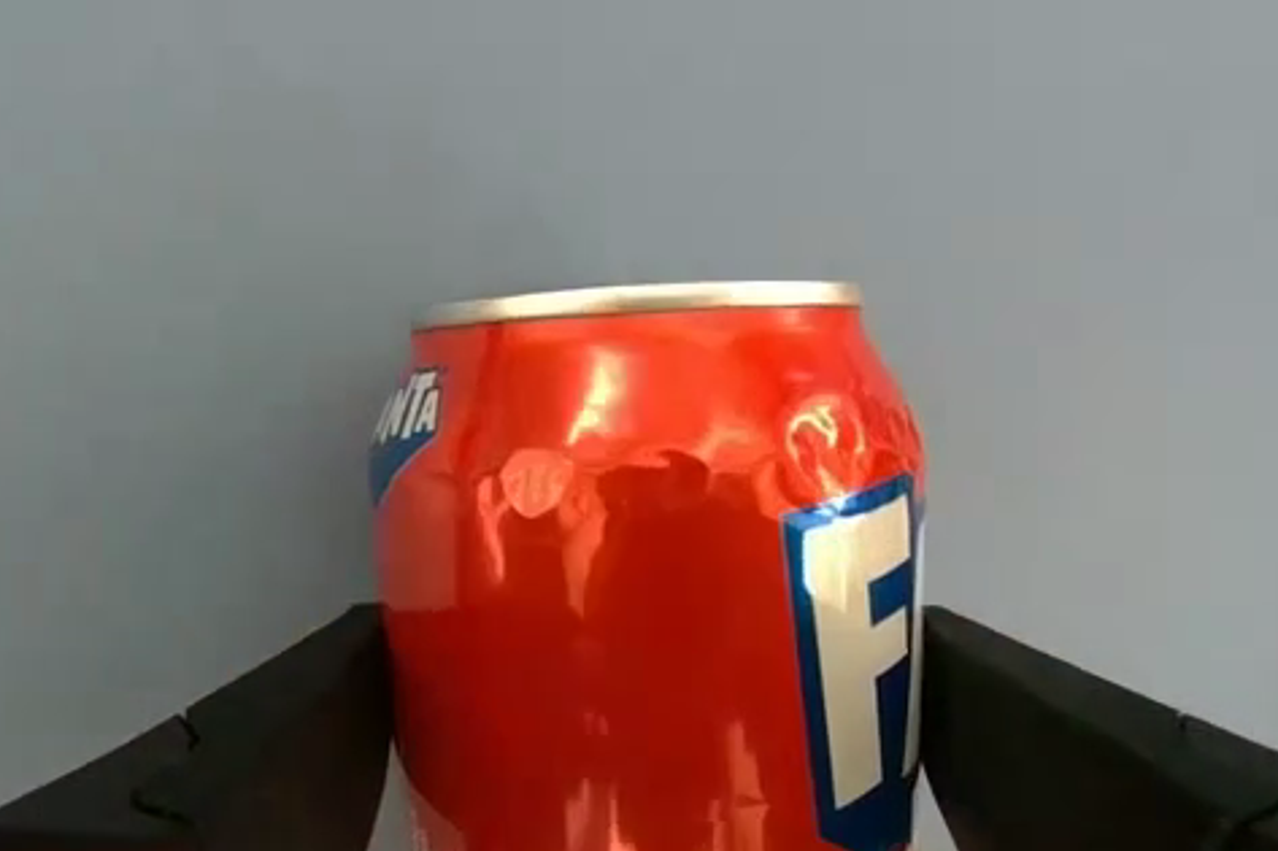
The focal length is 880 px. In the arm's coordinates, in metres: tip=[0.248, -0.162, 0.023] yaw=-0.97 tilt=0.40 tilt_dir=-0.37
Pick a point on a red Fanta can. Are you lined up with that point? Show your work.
Red Fanta can: pixel (641, 636)
Where the gripper would land: (650, 647)
Error right in the image ≈ -0.011 m
Error up in the image ≈ 0.009 m
Image right, in the arm's axes = (cos(yaw), sin(yaw)) = (cos(-0.97), sin(-0.97)) = (0.565, -0.825)
Image up, in the arm's axes = (-sin(yaw), cos(yaw)) = (0.825, 0.565)
Move = error right * image right + error up * image up = -0.011 * (0.565, -0.825) + 0.009 * (0.825, 0.565) = (0.001, 0.014) m
Goal = tip + move = (0.248, -0.162) + (0.001, 0.014) = (0.249, -0.148) m
Length of the move = sqrt(0.001^2 + 0.014^2) = 0.014 m
Lined up (within 0.02 m)? 0.014 < 0.02, so yes
